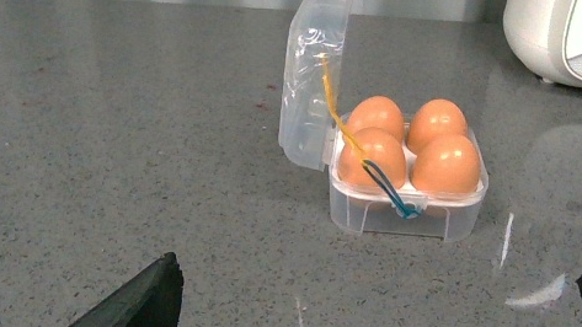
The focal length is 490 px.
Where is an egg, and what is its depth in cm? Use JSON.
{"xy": [438, 118], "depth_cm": 33.2}
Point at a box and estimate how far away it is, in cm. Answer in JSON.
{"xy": [309, 137], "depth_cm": 29.5}
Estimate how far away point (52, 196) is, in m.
0.33
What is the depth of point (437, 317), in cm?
26.2
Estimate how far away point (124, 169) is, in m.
0.37
